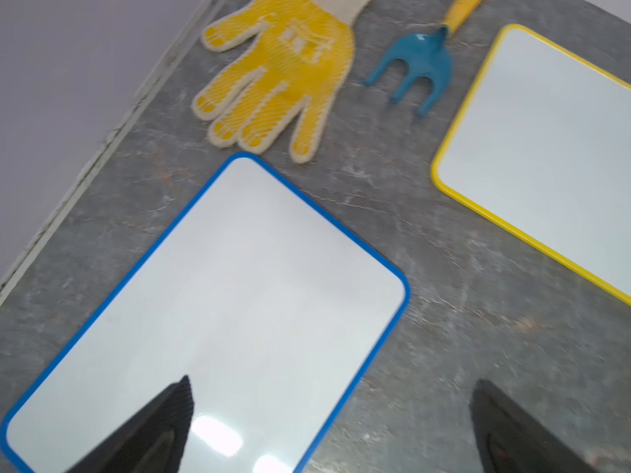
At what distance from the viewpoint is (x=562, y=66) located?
12.08 inches

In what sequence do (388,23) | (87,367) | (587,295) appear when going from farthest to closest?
(388,23)
(587,295)
(87,367)

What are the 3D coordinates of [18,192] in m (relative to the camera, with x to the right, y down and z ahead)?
(-0.271, -0.038, 0.270)

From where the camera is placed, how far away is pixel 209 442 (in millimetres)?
235

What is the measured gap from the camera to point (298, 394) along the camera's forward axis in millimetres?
243

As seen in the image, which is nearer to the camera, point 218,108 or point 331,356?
point 331,356

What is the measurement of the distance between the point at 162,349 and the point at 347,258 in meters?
0.176

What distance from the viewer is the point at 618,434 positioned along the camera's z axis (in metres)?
0.242

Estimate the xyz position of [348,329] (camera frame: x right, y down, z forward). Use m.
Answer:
(0.030, 0.077, 0.254)

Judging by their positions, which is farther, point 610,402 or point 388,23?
point 388,23

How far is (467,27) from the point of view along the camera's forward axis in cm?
31.7

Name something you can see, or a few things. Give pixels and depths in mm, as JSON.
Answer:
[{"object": "yellow-rimmed whiteboard", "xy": [581, 176], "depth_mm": 284}, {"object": "yellow glove", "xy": [281, 71], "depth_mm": 297}, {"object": "blue hand rake", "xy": [420, 71], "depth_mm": 297}]

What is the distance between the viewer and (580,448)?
24.0 centimetres

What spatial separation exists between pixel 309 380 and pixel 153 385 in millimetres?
130

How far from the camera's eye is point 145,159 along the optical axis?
281mm

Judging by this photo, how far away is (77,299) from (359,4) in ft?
1.269

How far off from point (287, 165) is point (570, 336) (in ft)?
0.999

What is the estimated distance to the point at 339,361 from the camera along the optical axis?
0.816 ft
